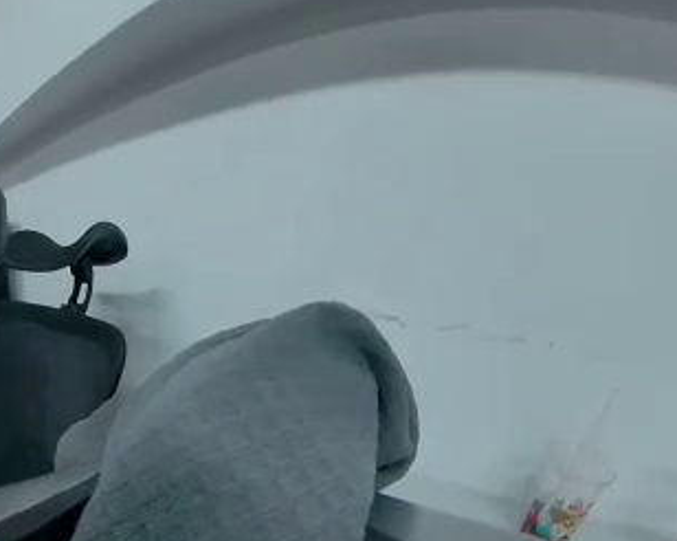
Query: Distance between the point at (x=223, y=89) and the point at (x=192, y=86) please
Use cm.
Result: 8.1 cm
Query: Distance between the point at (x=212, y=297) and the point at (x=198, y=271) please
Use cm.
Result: 6.2 cm
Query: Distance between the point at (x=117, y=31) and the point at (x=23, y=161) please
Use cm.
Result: 88.2 cm
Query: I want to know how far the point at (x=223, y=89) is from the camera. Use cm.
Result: 57.0 cm
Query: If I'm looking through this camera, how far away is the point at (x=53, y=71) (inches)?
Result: 20.4 in
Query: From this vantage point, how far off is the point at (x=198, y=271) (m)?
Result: 0.616 m
